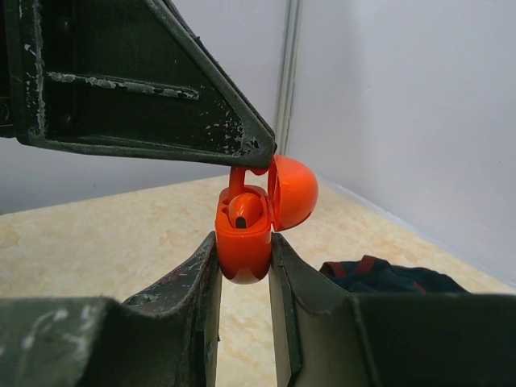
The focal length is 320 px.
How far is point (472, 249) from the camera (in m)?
0.574
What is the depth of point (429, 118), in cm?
59.7
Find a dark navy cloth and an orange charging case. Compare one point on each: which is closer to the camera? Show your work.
Dark navy cloth: at (372, 274), depth ~ 42.8 cm
Orange charging case: at (247, 210), depth ~ 11.5 cm
Depths: 11.5 < 42.8
Closer: orange charging case
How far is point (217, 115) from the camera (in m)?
0.115
